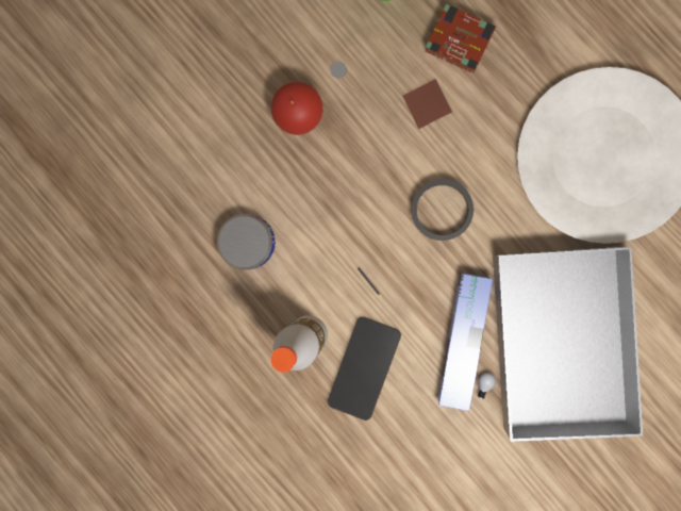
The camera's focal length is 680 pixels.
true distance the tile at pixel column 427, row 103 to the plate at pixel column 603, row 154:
27.2 cm
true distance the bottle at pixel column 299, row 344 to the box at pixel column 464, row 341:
26.2 cm
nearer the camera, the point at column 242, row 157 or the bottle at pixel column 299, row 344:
the bottle at pixel column 299, row 344
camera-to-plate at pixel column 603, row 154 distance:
101.0 cm
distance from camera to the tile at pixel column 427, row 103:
103.4 cm
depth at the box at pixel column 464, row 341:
99.9 cm
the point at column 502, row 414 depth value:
103.4 cm
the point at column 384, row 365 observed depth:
104.1 cm
